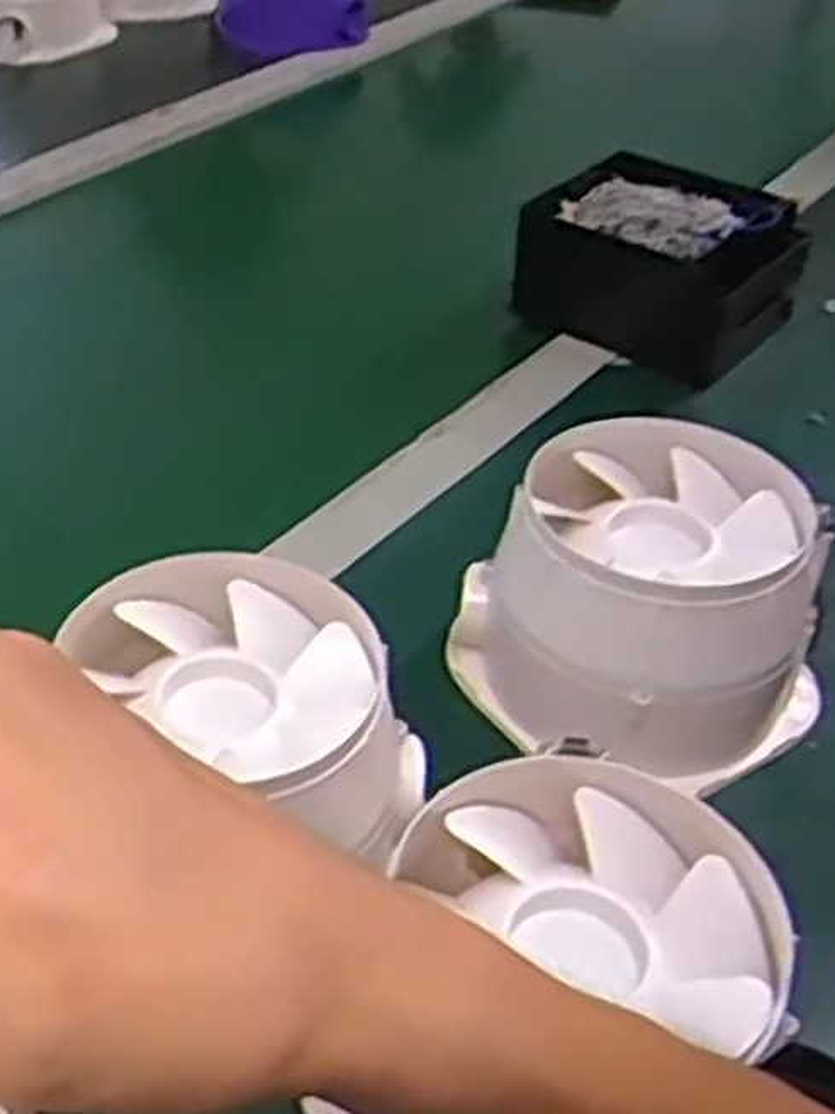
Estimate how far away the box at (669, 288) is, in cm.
82.9
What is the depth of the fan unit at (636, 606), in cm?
56.5
